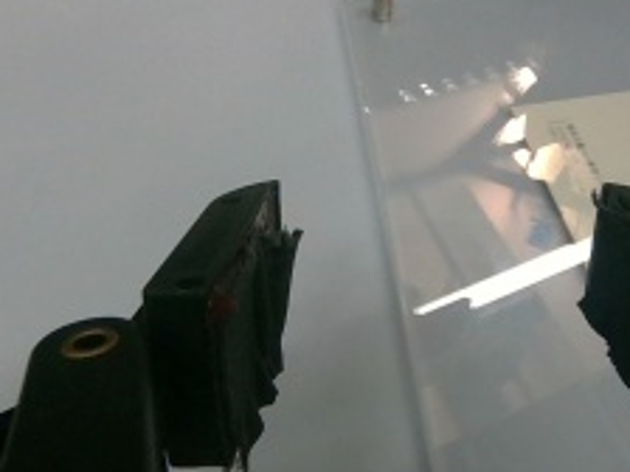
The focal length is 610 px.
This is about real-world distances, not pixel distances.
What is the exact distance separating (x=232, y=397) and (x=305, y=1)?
21.8 cm

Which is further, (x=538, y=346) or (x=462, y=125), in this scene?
(x=462, y=125)

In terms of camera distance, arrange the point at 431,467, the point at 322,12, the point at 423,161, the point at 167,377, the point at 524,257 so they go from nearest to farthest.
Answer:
the point at 167,377
the point at 431,467
the point at 524,257
the point at 423,161
the point at 322,12

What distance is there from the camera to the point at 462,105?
0.720ft

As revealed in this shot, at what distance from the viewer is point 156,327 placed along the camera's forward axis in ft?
0.242

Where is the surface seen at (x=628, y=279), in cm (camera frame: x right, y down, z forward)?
(4.7, 0.7, 8.8)

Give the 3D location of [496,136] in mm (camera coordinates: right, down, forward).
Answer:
(65, -36, 210)

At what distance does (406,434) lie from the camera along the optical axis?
0.510ft

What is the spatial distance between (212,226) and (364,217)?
108 millimetres

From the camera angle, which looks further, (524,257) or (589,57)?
(589,57)

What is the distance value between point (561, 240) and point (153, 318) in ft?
0.480

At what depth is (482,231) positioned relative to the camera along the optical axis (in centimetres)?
18.8

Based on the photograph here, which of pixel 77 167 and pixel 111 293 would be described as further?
pixel 77 167

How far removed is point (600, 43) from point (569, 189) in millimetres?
81

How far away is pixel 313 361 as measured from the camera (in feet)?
0.553

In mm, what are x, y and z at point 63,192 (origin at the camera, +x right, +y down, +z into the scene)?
(-81, -14, 208)

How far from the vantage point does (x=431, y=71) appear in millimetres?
231

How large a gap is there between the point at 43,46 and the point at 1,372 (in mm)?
137

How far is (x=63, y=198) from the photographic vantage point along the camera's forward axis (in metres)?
0.207

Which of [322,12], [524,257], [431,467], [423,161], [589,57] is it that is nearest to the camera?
[431,467]

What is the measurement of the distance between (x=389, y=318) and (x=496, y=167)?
0.224 ft

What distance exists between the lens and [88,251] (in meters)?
0.194

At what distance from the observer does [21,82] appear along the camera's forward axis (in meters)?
0.239
